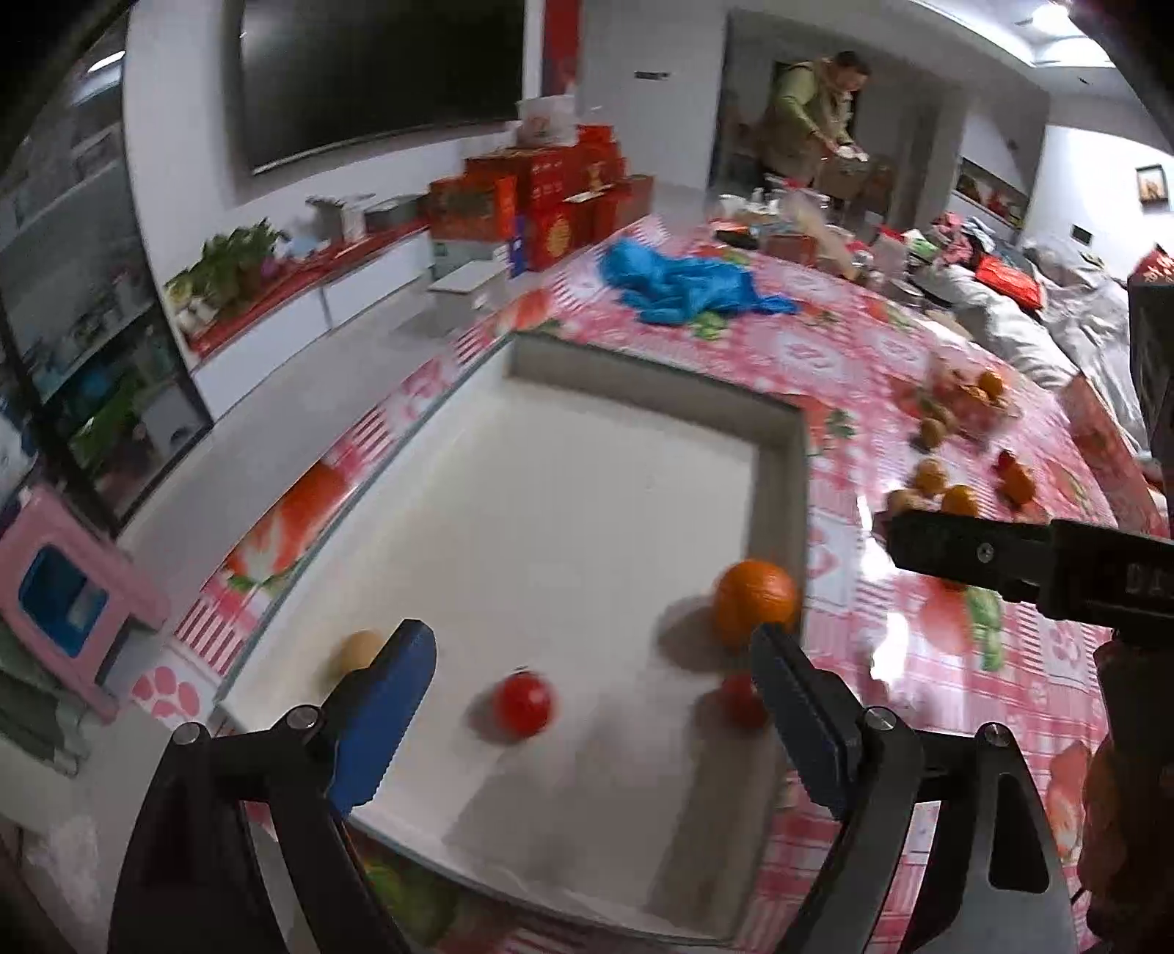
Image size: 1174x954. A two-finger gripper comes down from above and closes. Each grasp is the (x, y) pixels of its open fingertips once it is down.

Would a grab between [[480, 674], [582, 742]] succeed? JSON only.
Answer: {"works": true}

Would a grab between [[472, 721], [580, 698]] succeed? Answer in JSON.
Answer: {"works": true}

